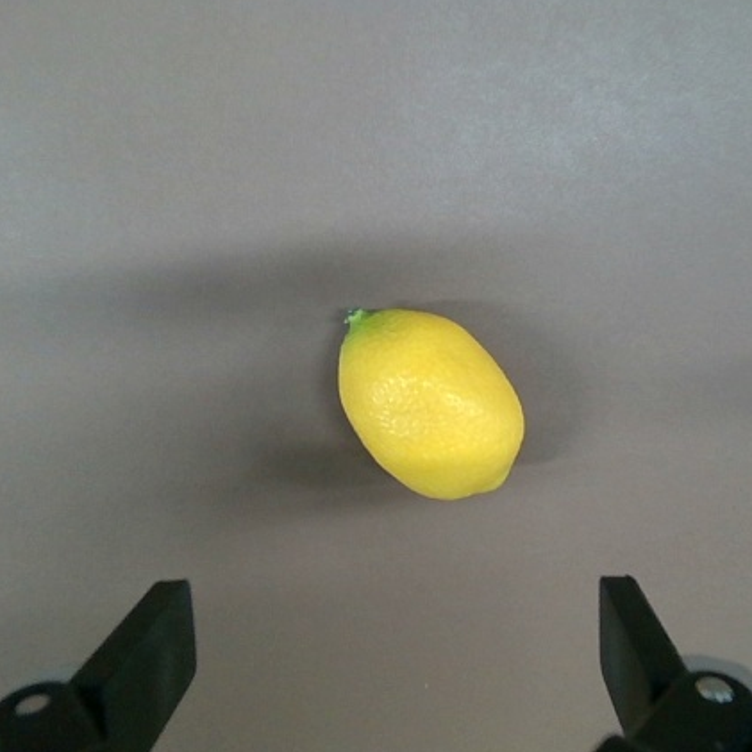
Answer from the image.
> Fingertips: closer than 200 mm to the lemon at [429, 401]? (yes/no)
yes
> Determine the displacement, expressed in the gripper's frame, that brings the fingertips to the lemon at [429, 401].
6 mm right, 21 mm up, 114 mm forward
